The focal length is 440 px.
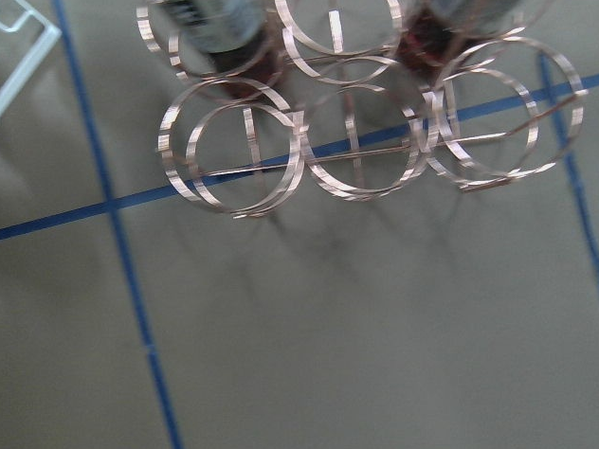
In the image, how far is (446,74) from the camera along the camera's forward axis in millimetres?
288

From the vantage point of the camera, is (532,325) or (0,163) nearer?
(532,325)

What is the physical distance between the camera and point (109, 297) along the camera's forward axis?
400 mm

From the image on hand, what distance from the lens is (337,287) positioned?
38.9 cm

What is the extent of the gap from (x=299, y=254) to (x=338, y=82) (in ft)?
0.507

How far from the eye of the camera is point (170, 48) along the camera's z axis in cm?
39.7

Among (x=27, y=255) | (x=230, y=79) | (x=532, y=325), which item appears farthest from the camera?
(x=27, y=255)

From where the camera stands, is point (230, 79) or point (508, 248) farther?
point (508, 248)

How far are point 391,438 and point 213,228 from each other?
0.243 metres

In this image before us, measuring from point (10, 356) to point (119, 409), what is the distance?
0.114 m

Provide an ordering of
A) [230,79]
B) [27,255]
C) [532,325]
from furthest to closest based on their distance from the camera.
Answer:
[27,255] > [532,325] > [230,79]

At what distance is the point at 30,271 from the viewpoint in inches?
15.92

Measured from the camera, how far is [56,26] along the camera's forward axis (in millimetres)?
402

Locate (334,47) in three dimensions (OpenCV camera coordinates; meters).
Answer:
(0.030, -0.155, 0.388)

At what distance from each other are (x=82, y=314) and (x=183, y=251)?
11.0cm

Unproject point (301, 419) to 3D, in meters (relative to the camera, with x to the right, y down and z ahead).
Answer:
(0.002, 0.173, 0.390)

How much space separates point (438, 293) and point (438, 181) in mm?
97

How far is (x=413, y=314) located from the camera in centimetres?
38.5

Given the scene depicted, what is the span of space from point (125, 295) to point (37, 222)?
106mm

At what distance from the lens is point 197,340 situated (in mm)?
396

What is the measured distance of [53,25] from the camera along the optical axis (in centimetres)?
40.1

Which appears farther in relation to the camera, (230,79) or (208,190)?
(208,190)

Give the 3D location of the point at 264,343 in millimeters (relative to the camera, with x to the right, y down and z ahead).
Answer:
(-31, 106, 392)
